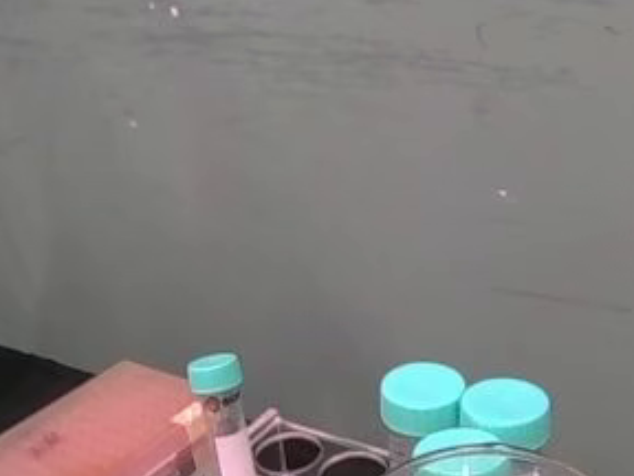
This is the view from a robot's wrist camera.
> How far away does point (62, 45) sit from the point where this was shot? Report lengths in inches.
~36.3in
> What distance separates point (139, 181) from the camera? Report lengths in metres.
~0.939m
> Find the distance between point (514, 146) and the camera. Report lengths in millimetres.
~673mm
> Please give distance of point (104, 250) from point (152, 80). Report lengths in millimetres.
~240mm
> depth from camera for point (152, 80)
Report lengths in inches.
~34.2in
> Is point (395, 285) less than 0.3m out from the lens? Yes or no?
no
